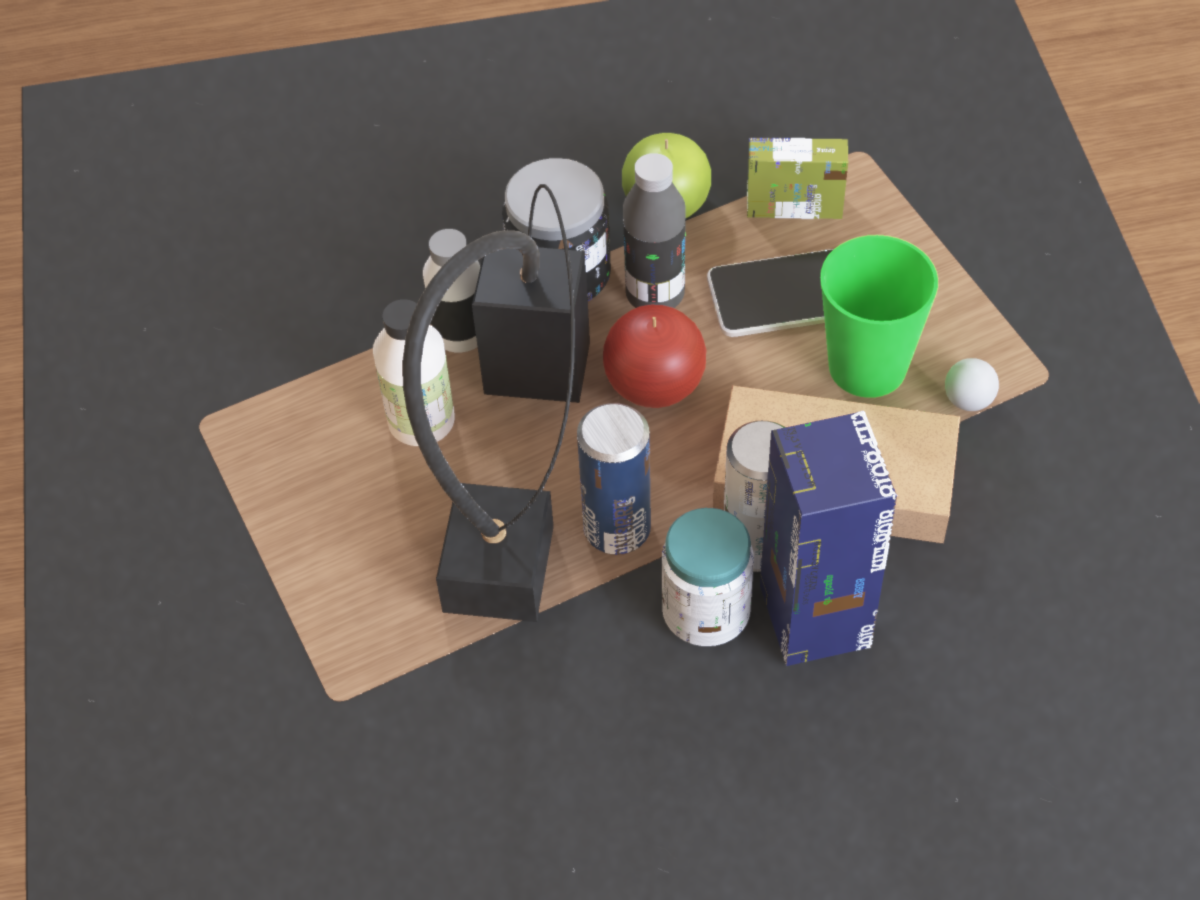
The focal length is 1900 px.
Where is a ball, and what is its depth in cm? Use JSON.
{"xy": [971, 384], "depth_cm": 151.8}
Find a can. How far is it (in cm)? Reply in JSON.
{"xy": [615, 478], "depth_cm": 139.1}
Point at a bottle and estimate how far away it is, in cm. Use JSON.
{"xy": [431, 375], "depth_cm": 148.2}
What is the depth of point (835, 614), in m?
1.373
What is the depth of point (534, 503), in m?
1.447
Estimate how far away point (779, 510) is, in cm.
132.3
